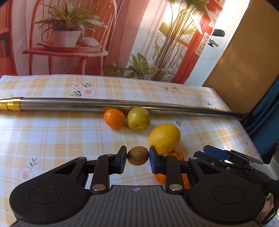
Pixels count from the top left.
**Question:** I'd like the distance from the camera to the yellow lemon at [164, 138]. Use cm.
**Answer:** 21.6 cm

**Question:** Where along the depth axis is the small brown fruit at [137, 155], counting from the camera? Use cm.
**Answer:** 13.4 cm

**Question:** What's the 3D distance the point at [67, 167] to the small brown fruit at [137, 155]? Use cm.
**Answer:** 7.4 cm

